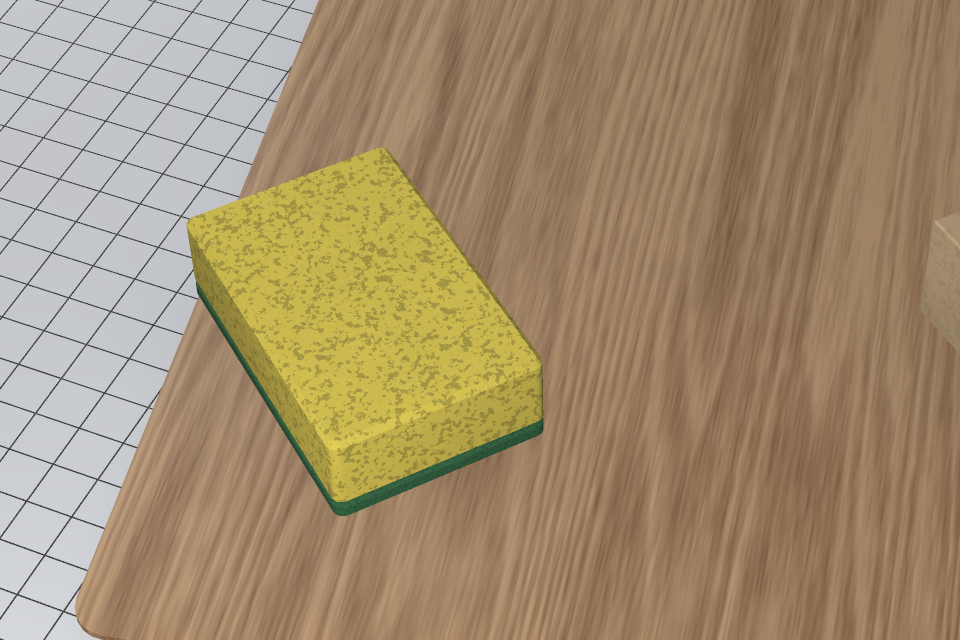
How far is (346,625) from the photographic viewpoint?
768 millimetres

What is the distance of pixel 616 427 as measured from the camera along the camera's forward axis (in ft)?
2.684

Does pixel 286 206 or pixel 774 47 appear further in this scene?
pixel 774 47

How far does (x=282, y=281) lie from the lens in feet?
2.684

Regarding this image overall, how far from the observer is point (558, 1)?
963 mm

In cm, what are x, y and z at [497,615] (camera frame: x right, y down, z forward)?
(0.5, 8.9, 76.9)

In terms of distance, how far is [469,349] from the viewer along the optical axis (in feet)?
2.611

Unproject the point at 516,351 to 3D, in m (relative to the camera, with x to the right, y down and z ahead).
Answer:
(0.011, 0.010, 0.795)

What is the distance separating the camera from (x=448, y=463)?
2.634ft

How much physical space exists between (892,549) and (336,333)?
185mm

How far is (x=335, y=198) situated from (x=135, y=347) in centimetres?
8.4

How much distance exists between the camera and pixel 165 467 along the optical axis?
812 millimetres

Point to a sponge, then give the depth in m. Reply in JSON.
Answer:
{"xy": [366, 330], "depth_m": 0.802}

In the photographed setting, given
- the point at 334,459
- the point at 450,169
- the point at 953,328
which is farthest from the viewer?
the point at 450,169

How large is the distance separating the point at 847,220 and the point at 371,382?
0.192 metres

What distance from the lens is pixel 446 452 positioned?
0.798 m

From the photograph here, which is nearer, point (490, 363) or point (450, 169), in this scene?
point (490, 363)

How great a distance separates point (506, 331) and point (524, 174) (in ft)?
0.371
